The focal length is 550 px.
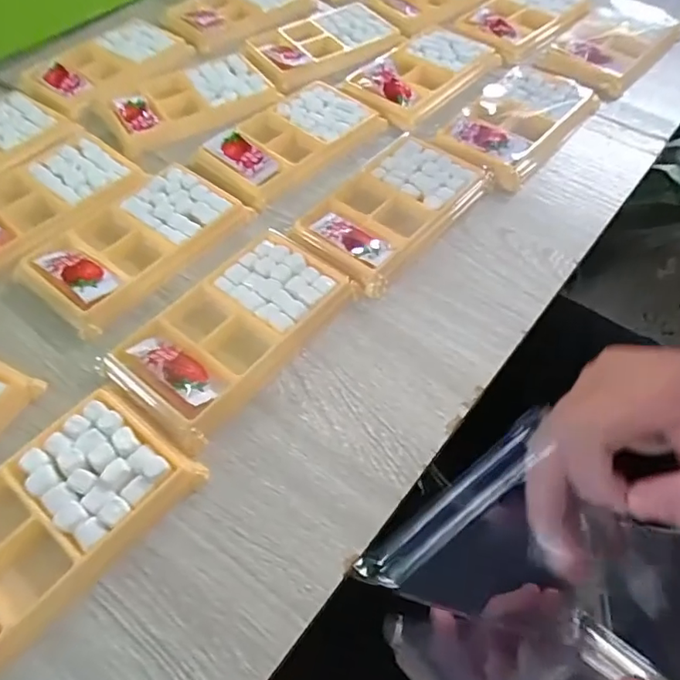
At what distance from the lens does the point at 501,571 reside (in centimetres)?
68.0

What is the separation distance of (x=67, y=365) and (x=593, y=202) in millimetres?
354

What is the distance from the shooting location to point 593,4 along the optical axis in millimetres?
530

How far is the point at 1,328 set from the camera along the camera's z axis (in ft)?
1.052

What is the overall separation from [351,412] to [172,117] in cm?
28.7

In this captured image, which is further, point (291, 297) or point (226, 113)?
point (226, 113)

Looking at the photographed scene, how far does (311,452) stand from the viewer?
0.275m

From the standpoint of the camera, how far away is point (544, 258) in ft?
1.156

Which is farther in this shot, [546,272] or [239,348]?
[546,272]

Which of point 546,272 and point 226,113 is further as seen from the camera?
point 226,113

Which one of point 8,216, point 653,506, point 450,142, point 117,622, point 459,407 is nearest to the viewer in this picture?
point 653,506

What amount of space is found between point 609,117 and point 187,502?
424 millimetres

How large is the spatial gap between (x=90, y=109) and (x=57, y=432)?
294 millimetres

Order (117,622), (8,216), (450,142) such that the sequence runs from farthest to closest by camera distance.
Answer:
(450,142), (8,216), (117,622)

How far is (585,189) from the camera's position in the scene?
386mm

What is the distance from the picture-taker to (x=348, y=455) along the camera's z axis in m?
0.274

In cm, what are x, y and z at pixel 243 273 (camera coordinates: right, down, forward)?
(-5.8, -4.0, 33.1)

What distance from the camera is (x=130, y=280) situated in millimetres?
331

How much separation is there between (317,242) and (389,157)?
100 millimetres

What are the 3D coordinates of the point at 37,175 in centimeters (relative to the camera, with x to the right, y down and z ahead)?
(-21.2, -11.6, 38.5)

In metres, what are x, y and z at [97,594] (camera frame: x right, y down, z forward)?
(-0.104, 0.110, 0.237)

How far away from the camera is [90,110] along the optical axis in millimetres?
441

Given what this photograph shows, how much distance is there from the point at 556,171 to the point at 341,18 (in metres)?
0.271
